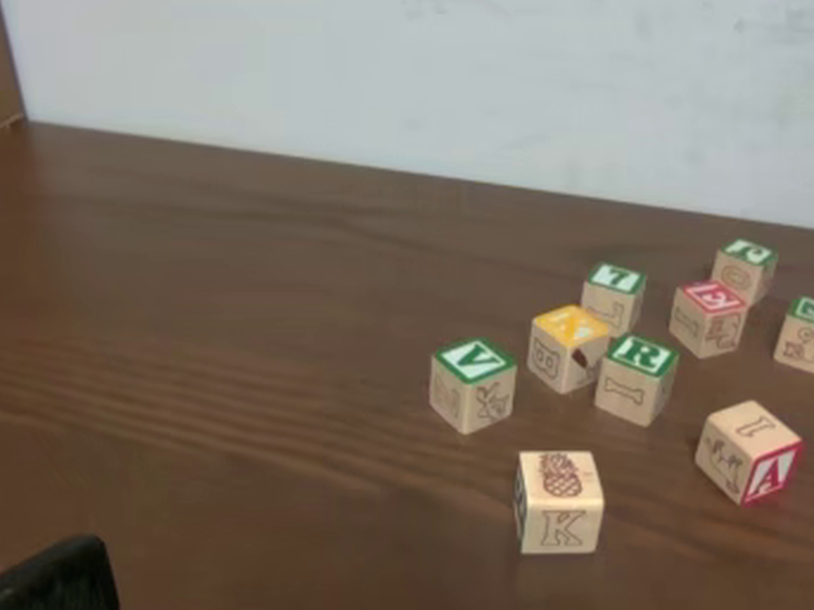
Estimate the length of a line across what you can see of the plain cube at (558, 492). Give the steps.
Real span: about 4.0 cm
Opposite edges: (558, 452), (558, 554)
Apparent span = 554 - 452 = 102 px
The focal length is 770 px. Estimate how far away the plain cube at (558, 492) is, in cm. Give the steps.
Distance = focal length * real span / apparent span = 770 * 4.0 / 102 = 30.2 cm
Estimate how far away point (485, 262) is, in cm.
51.4
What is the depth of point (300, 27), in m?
0.599
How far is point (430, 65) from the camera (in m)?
0.594
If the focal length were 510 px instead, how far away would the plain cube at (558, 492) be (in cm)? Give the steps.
Distance = focal length * real span / apparent span = 510 * 4.0 / 102 = 20.0 cm
